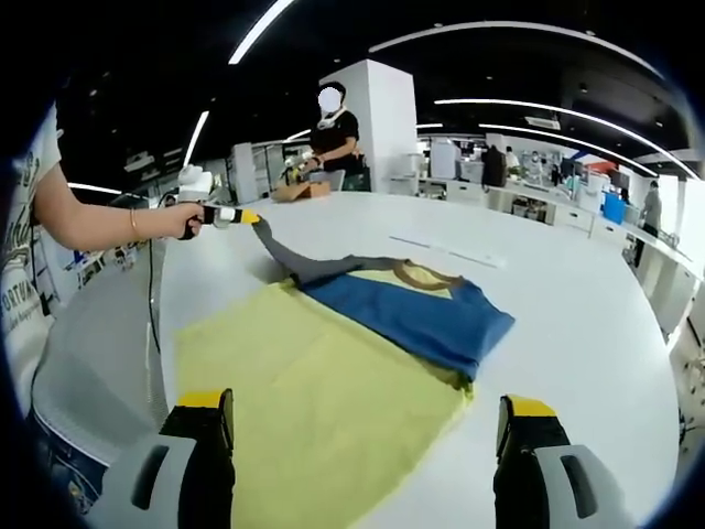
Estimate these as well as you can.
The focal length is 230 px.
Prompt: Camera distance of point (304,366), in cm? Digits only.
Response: 24

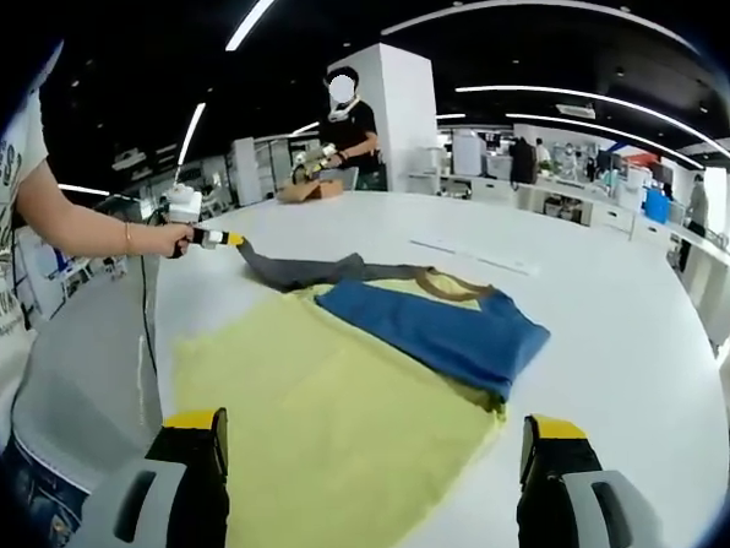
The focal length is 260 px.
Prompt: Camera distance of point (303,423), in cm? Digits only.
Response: 20

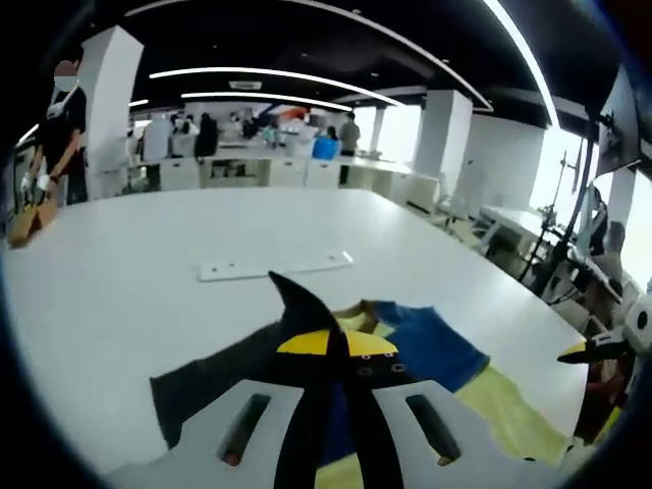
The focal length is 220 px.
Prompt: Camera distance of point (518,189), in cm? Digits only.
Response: 302

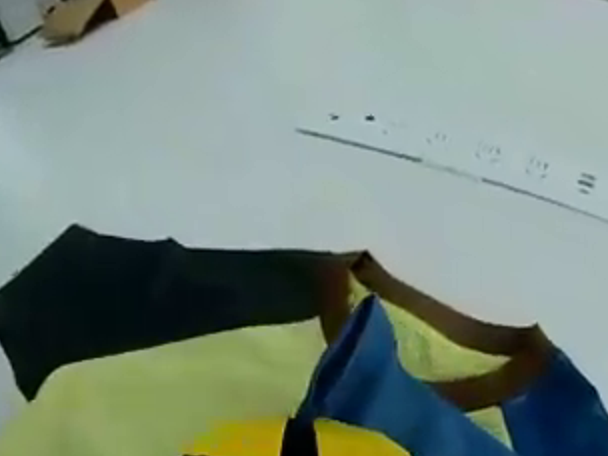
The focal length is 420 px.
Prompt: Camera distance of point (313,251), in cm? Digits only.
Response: 28

